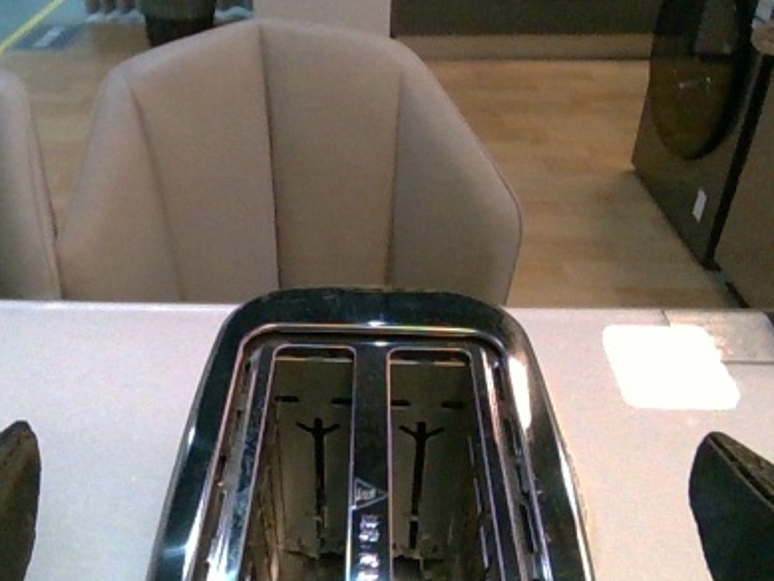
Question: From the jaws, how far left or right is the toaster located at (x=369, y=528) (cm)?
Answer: Right 1.7cm.

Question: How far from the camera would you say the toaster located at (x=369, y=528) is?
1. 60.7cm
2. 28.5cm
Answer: 2.

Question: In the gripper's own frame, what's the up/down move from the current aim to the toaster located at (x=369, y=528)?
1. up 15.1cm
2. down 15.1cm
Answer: 2.

